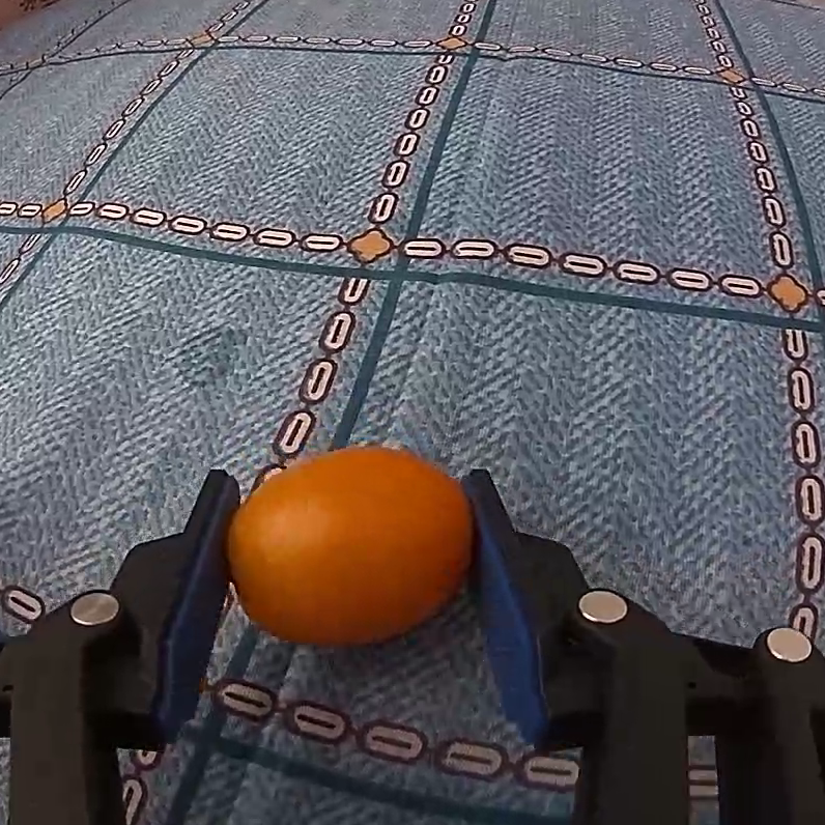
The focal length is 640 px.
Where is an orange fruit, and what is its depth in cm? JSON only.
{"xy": [352, 545], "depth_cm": 9.4}
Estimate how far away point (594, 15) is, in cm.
27.3
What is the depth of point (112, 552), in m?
0.141
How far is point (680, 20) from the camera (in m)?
0.262
